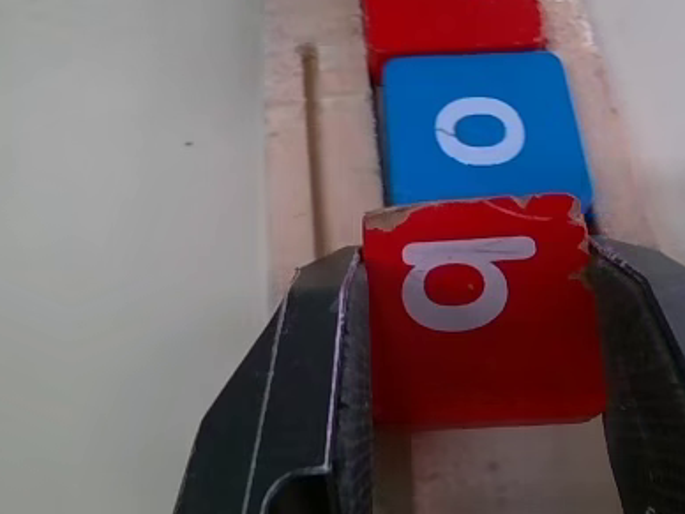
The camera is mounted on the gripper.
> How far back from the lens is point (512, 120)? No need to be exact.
I'd estimate 11 cm.
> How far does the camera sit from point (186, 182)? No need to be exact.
The camera is 12 cm from point (186, 182).
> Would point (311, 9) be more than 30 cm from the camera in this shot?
nope
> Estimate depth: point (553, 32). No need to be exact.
Point (553, 32) sits about 13 cm away.
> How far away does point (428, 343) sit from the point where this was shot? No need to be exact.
That's 9 cm.
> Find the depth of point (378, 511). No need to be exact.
It's roughly 9 cm from the lens.
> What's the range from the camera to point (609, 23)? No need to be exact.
About 13 cm.
